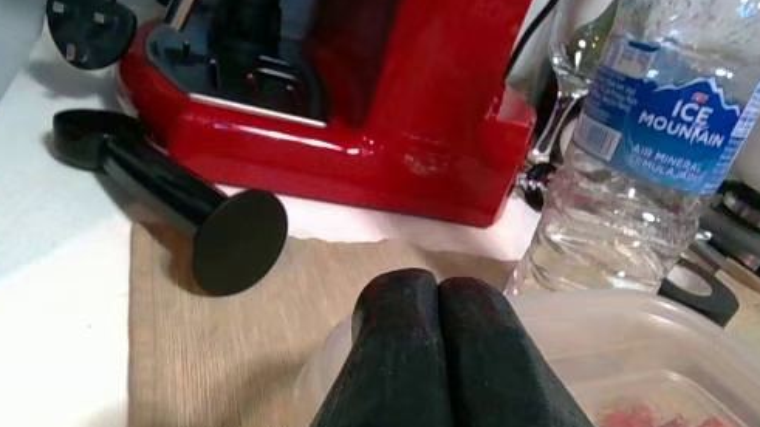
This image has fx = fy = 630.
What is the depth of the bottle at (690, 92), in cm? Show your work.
Actual size ≈ 6.0 cm
Edges: (607, 47), (751, 125)
Size in pixels = √((751 − 607)² + (125 − 47)²) = 164 px
Distance = focal length × actual size / size in pixels = 630 × 6.0 / 164 = 23.0 cm
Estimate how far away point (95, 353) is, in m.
0.215
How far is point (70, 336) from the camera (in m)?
0.219
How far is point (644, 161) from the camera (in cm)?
24.0
